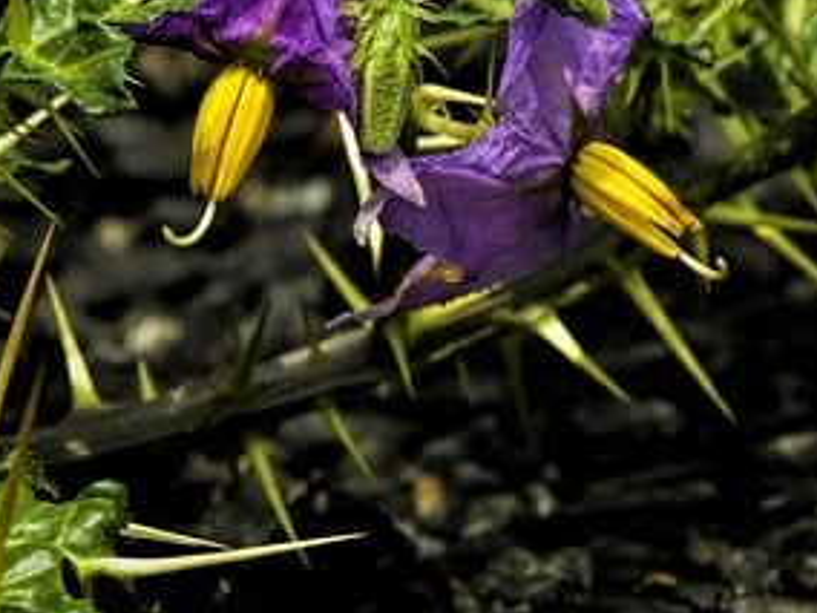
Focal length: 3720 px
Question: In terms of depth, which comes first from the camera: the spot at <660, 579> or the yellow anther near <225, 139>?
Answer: The yellow anther near <225, 139>

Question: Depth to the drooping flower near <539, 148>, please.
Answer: 23.8cm

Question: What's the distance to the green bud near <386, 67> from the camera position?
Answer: 22.0cm

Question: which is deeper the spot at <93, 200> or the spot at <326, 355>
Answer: The spot at <93, 200>

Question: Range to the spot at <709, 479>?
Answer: 29.4cm

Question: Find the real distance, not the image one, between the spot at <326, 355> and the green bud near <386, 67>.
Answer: 4.3cm

